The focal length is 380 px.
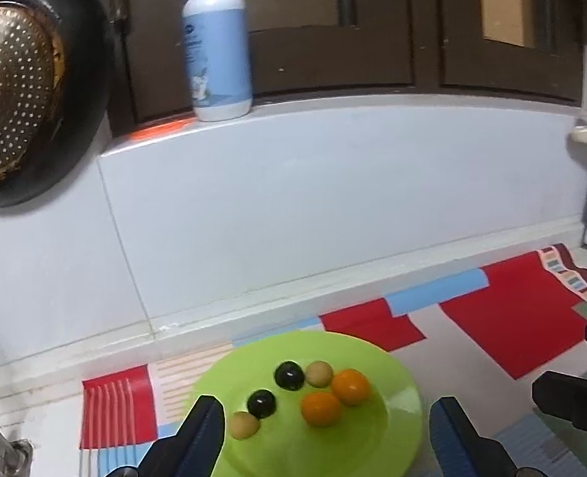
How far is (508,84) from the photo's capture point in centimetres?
48.2

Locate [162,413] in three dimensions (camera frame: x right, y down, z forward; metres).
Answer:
(-0.137, 0.171, 0.340)

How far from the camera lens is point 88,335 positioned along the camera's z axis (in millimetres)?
375

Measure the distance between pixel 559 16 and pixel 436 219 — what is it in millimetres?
461

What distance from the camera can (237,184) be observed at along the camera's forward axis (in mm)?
368

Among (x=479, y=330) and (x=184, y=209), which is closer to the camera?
(x=184, y=209)

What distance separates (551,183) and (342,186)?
36.5cm

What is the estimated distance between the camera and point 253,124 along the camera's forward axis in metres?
0.350

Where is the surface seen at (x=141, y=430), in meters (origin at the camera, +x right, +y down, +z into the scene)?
(-0.156, 0.183, 0.320)

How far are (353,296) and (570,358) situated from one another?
272mm

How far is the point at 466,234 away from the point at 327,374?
0.933ft

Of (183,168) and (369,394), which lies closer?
(369,394)

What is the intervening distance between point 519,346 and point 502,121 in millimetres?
286

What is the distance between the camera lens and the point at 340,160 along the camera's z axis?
0.390 metres

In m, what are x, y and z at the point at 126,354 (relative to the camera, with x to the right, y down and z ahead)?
(-0.188, 0.122, 0.380)

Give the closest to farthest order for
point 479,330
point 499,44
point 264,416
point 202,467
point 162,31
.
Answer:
point 202,467 → point 264,416 → point 162,31 → point 479,330 → point 499,44

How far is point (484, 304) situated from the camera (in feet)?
1.432

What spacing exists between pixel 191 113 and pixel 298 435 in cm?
33.7

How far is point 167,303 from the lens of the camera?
393 mm

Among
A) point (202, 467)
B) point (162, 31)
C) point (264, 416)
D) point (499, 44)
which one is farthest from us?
point (499, 44)

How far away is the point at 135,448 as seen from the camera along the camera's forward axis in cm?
30.0

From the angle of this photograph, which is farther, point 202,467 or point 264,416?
point 264,416

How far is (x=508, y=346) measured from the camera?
36.7 cm
